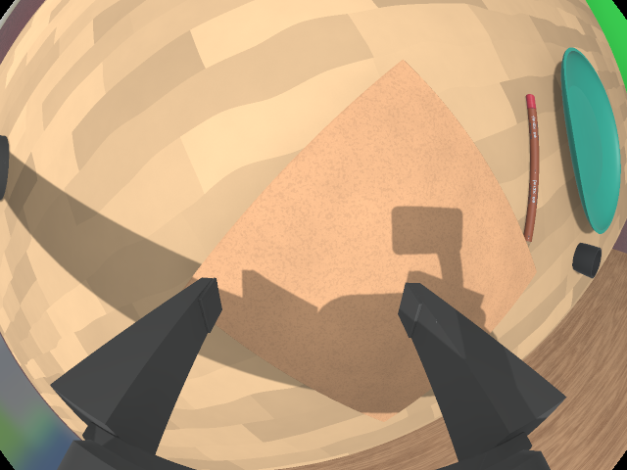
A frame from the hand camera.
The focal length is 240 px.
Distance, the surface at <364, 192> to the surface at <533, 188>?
166 mm

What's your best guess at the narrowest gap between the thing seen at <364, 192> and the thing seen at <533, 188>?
4 mm

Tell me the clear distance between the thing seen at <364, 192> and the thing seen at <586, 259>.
136 mm

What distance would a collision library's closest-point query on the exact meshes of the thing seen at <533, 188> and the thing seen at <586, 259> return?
139 mm

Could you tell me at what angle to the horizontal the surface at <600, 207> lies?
25°

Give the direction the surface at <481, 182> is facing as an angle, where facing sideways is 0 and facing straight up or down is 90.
90°

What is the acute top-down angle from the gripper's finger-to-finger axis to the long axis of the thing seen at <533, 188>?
88°

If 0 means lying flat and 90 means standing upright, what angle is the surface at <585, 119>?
0°

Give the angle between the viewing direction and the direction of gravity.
12°

